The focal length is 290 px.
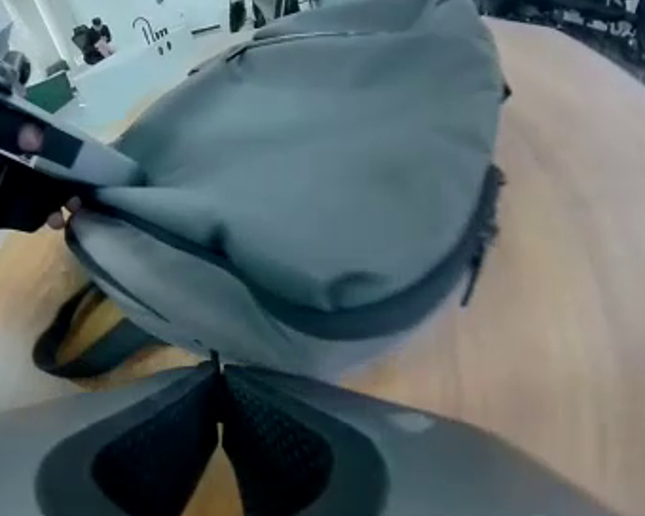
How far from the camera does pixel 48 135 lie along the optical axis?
0.114 meters

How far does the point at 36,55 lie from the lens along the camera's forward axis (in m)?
2.757

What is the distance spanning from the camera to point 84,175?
5.61 inches

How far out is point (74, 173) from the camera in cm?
13.7

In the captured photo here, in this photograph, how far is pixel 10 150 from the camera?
101 millimetres

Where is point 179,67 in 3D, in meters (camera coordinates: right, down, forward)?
(-1.540, -2.270, 2.632)

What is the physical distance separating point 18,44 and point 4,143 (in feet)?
21.595

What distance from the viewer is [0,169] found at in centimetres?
10.7

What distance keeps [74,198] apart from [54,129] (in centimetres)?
6.1

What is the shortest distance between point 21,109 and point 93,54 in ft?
20.920

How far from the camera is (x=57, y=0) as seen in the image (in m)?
2.684

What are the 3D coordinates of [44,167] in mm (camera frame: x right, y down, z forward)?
(-173, -57, 119)

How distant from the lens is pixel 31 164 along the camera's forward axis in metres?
0.112

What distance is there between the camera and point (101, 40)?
10.977 ft

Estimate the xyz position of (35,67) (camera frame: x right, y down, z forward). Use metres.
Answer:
(-5.027, -3.613, 2.798)
